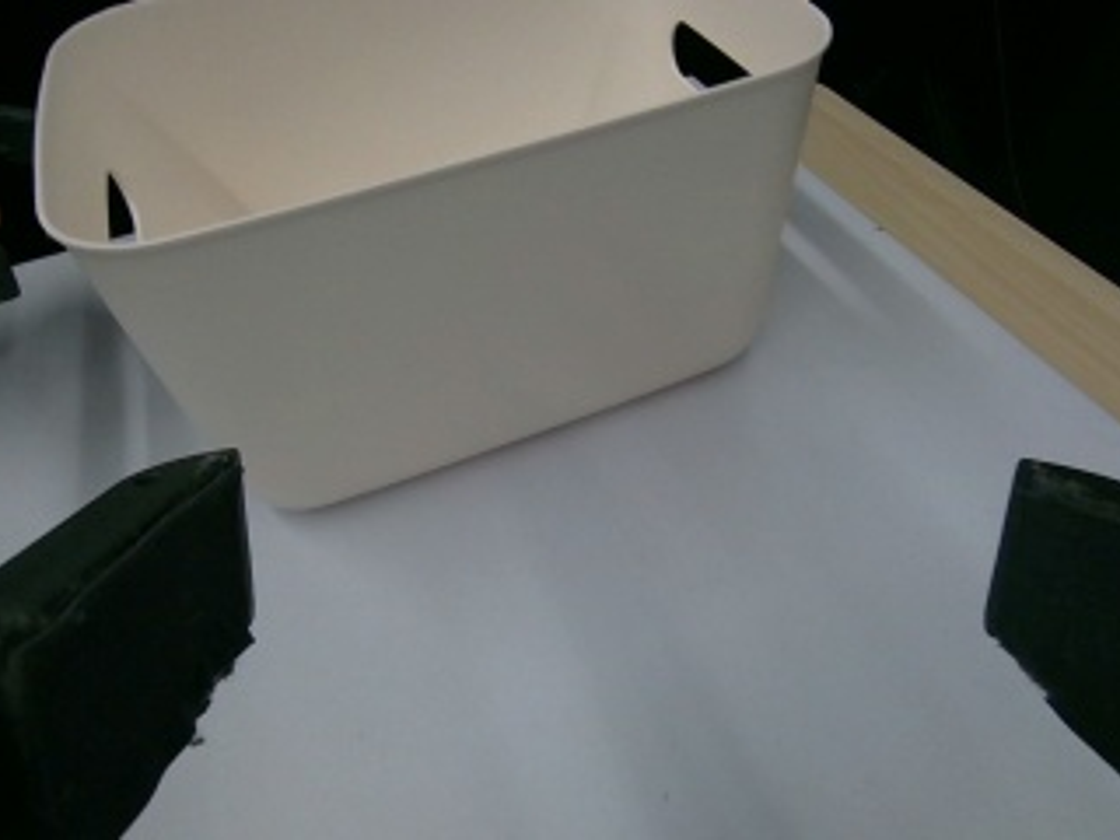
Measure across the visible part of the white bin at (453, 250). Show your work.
Real size ~ 24.3 cm
Edge pixels: (71, 253), (778, 253)
Size in the image = 778 - 71 = 707 px
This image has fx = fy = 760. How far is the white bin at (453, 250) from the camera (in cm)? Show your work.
Depth = focal length * real size / size in the image = 760 * 24.3 / 707 = 26.1 cm
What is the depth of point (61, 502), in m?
0.335
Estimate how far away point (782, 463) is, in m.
0.321
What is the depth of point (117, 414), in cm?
36.6
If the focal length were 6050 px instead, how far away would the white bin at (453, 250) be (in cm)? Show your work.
Depth = focal length * real size / size in the image = 6050 * 24.3 / 707 = 207.9 cm
